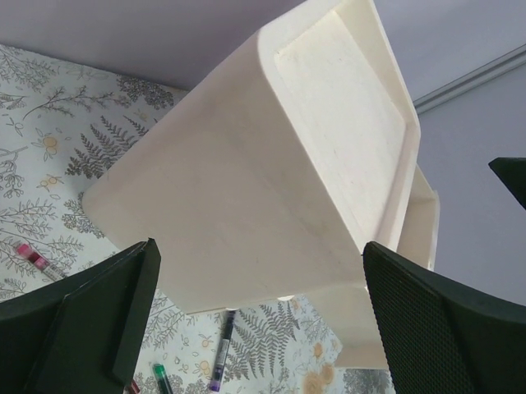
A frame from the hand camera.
How far are the gripper fingertips from the marker located at [217, 377]?
A) 328 millimeters B) 486 millimeters
A)
Determine the axial distance between the fingertips and the green pen.
19 millimeters
left or right of the gripper, the green pen?
A) right B) left
B)
